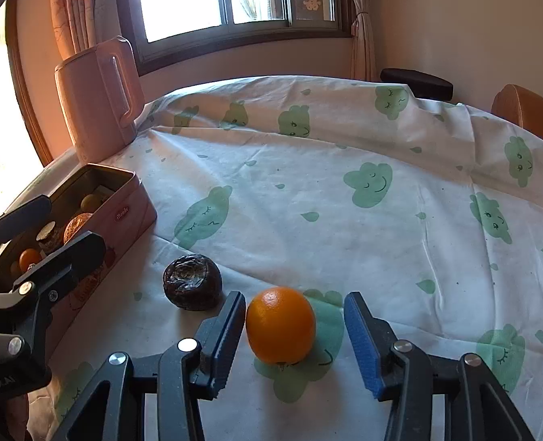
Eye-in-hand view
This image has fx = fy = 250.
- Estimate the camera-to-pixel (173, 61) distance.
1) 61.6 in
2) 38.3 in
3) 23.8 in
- 2
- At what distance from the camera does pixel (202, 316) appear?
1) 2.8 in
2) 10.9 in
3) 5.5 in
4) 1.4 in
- 3
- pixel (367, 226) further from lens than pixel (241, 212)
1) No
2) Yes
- 1
